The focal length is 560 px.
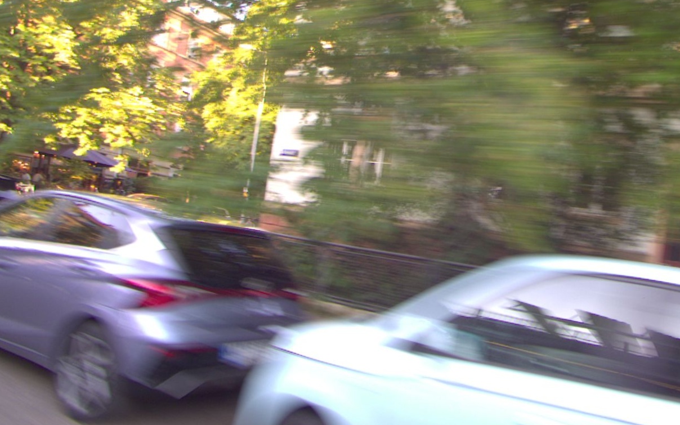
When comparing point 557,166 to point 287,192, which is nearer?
point 557,166

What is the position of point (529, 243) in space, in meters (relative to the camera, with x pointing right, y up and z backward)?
(1.48, -0.23, -4.19)

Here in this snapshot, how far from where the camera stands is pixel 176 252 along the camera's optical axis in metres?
3.85

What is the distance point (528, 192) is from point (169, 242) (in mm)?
2400

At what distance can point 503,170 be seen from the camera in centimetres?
237

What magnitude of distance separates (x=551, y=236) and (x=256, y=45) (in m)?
5.26

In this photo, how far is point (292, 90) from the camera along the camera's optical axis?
3320 millimetres

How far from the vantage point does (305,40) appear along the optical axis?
3.20 meters

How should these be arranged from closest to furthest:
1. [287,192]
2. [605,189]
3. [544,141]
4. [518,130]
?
[544,141] < [518,130] < [287,192] < [605,189]

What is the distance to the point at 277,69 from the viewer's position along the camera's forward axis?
348 centimetres

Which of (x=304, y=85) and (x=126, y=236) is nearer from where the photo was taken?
(x=304, y=85)

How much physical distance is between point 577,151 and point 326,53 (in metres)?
2.16

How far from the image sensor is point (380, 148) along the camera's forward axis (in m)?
3.21

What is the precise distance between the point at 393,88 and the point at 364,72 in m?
0.69

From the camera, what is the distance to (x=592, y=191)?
29.3ft

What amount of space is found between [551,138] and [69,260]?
11.3 feet

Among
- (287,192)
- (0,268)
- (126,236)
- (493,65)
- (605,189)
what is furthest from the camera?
(605,189)

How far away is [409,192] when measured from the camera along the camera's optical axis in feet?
10.1

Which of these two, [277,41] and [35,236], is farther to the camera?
[35,236]

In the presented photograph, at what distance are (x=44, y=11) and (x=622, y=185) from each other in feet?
25.6

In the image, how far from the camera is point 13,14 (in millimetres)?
5522

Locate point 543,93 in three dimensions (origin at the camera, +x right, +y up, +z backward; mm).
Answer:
(1127, 637, -2958)

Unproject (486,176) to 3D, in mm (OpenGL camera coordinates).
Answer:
(1085, 258, -4000)
